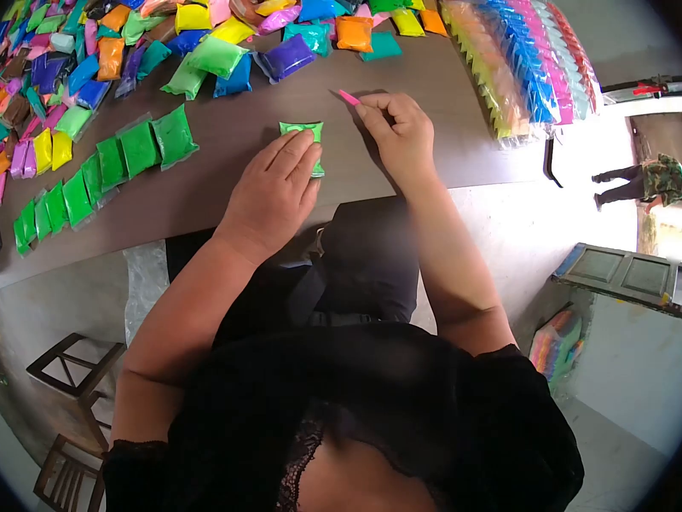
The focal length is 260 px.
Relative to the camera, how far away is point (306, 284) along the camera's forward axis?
314 millimetres

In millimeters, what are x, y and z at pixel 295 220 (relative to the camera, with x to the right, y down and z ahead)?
(-47, -37, 266)

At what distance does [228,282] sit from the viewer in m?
0.254

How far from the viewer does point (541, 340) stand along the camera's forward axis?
133.7cm

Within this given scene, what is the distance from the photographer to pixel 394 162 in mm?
280

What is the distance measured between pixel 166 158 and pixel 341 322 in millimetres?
289

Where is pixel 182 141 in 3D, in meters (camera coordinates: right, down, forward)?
(-0.183, -0.131, 0.241)

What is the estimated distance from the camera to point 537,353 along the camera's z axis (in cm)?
139.3

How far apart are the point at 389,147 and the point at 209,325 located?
272 mm

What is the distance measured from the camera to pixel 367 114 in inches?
10.65

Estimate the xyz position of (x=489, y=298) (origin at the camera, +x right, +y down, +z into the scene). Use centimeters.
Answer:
(18.9, 5.5, 29.2)

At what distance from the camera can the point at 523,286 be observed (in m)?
1.288

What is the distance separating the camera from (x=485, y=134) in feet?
1.175

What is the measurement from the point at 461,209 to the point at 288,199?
1.068 metres

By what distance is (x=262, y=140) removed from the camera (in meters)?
0.280

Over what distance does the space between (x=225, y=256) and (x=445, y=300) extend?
26.5 centimetres

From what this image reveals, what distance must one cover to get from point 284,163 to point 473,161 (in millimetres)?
300
